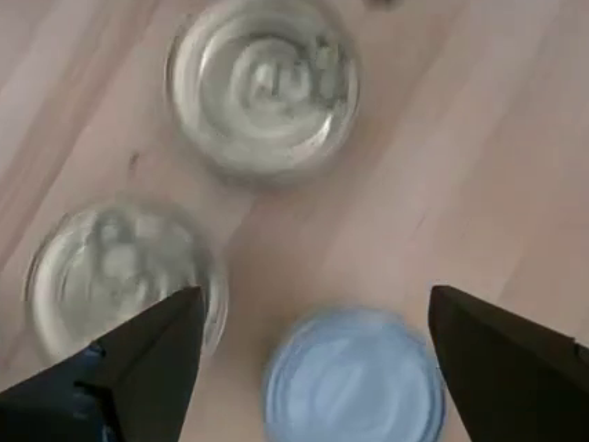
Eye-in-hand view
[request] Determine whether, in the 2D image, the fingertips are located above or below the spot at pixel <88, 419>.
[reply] Above.
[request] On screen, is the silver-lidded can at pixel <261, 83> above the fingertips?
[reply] Yes.
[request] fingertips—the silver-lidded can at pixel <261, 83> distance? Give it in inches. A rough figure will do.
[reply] Around 5 in.
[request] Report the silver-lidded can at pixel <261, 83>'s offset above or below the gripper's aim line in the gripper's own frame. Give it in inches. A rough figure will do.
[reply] 2 in up.
